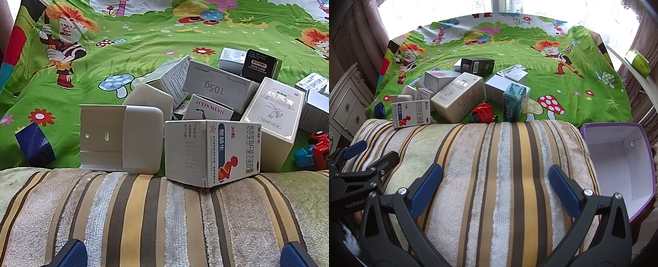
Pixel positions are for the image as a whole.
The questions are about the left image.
| depth at the tall cream box at (274,118) | 195 millimeters |
| distance camera to the green cartoon cloth at (150,39) | 446 millimeters |
| the red toy car at (327,150) distance to camera | 181 millimeters |
| the striped towel at (180,253) observed depth | 94 millimeters |
| lens-to-small dark blue box at (35,144) distance | 201 millimeters |
| range to the spot at (107,179) | 158 millimeters |
